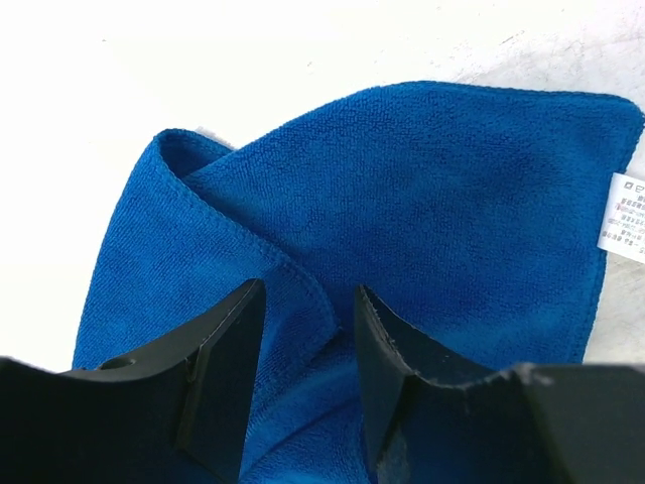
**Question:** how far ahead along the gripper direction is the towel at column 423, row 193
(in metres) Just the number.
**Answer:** 0.023

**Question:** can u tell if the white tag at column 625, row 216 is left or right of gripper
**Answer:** right

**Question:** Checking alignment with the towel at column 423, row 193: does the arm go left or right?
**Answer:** right

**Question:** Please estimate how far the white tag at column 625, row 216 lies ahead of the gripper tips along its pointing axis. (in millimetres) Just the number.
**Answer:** 13

